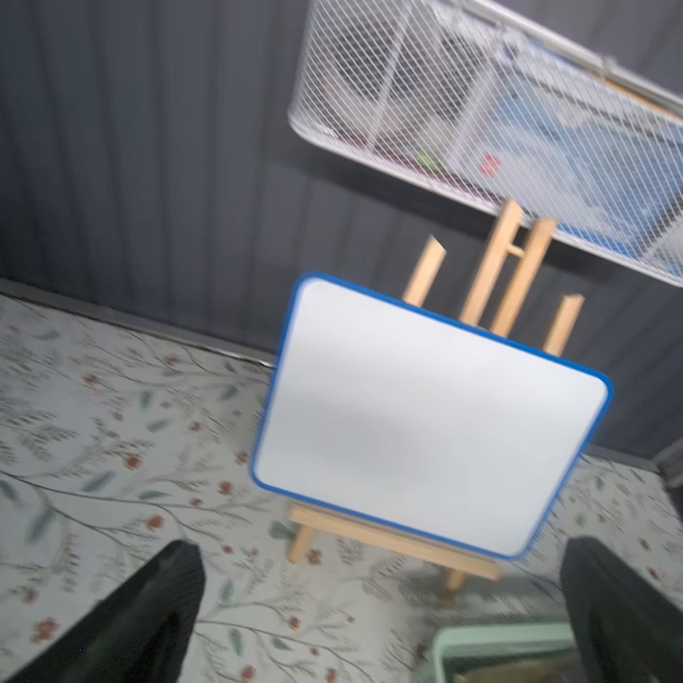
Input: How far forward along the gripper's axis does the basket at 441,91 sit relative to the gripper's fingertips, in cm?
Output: 28.4 centimeters from the fingertips.
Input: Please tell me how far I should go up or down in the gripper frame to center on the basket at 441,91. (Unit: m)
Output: Shift 0.116 meters up.
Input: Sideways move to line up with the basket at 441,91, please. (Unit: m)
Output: Should be 0.049 meters right.
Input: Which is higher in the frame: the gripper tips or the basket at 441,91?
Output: In the frame, the basket at 441,91 appears higher than the gripper tips.
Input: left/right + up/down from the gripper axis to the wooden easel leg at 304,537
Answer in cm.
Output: It's 7.7 centimeters left and 26.7 centimeters down.
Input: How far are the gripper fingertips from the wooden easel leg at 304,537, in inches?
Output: I'd put it at 13.7 inches.
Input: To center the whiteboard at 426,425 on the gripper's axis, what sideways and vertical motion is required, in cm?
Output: You'd move 4.5 centimeters right and 14.1 centimeters down.
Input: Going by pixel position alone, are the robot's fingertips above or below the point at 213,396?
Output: In the photo, the robot's fingertips are below the point at 213,396.
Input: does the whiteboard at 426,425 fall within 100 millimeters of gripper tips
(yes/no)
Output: no
